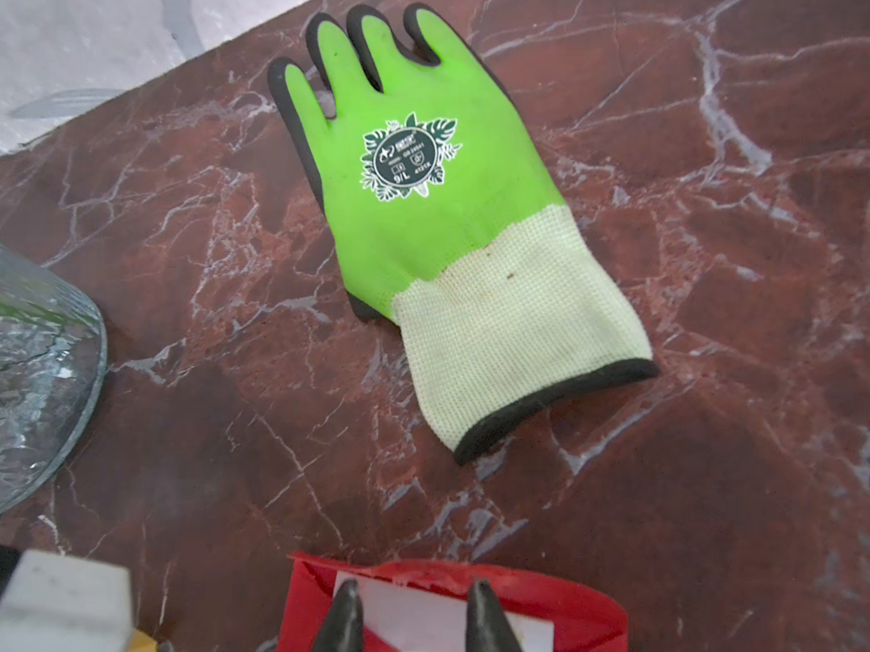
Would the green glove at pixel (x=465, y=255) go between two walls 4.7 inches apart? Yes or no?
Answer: yes
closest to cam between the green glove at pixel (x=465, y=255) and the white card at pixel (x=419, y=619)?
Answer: The nearer one is the white card.
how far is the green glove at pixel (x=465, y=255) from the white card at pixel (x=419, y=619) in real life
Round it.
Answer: Estimated: 12 centimeters.
